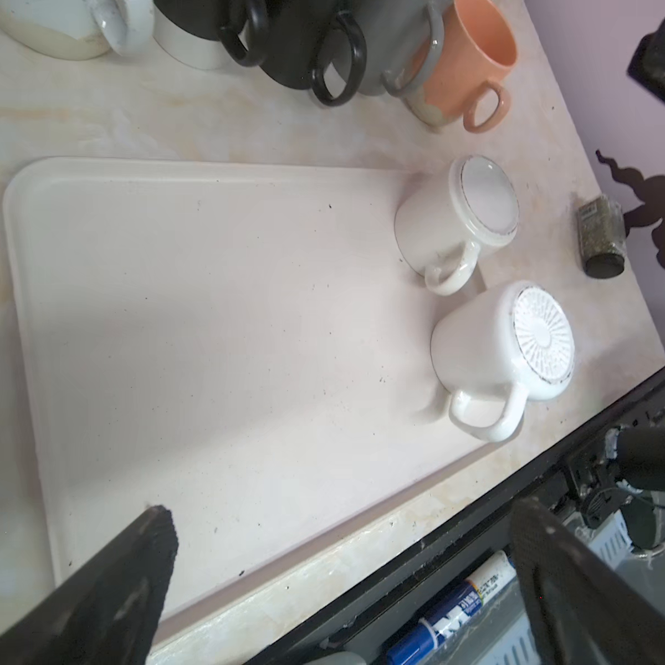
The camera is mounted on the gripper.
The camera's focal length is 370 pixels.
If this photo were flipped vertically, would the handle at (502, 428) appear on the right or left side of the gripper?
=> right
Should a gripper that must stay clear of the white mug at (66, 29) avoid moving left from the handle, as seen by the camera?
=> yes
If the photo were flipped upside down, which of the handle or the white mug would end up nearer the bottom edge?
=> the white mug
